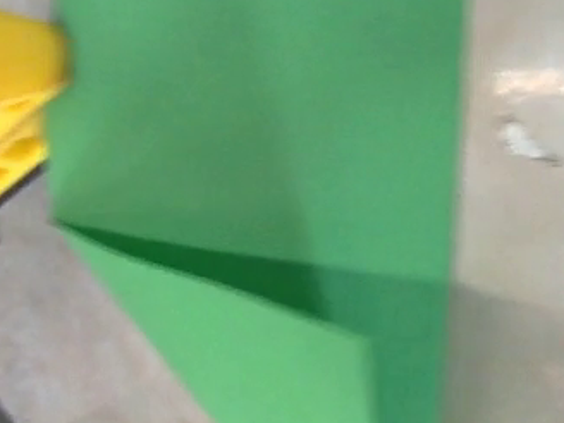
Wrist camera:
Could you check which is nearer to the camera, pixel 456,148 or the paper at 260,66?
Pixel 456,148.
If I'm looking through this camera, how far away is pixel 356,284 (millimetres)?
150mm.
Is pixel 205,47 nearer the camera than pixel 516,226, or is it the reverse?
Pixel 516,226.
